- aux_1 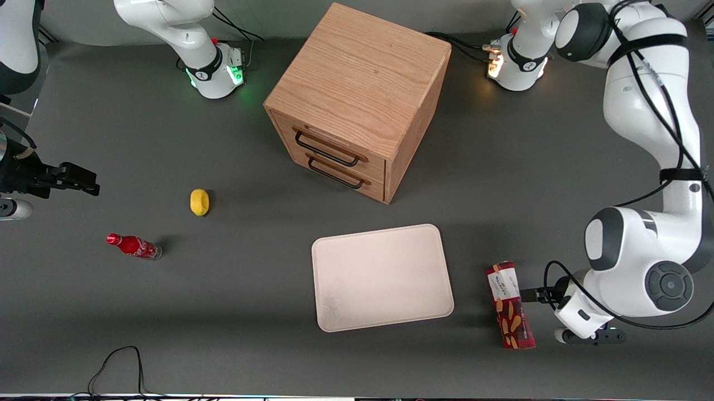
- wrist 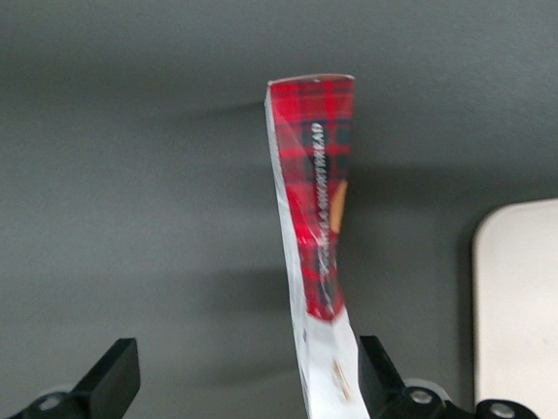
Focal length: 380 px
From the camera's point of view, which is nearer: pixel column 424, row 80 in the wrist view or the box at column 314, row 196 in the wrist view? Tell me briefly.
the box at column 314, row 196 in the wrist view
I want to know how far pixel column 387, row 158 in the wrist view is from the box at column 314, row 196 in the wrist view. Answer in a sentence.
The distance is about 13.6 cm.
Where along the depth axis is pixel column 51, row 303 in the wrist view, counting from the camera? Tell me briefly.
Roughly 28.9 cm.
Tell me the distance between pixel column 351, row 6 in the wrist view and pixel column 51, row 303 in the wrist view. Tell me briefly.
Estimated: 32.0 cm.
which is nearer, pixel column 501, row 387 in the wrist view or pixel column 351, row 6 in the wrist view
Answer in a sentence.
Pixel column 351, row 6 in the wrist view is the nearer one.
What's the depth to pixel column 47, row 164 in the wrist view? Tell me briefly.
Estimated at 27.4 cm.
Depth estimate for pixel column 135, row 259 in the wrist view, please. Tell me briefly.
28.9 cm, roughly.
